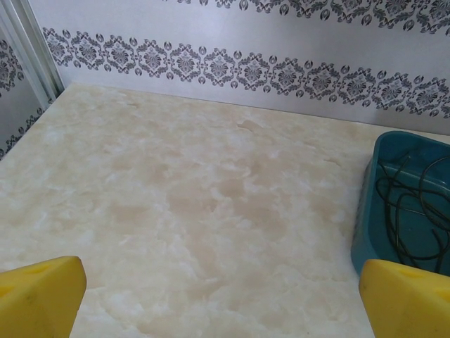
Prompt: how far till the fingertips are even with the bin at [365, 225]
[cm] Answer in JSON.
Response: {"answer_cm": 17.5}

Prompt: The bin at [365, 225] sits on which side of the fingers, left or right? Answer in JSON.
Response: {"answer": "right"}

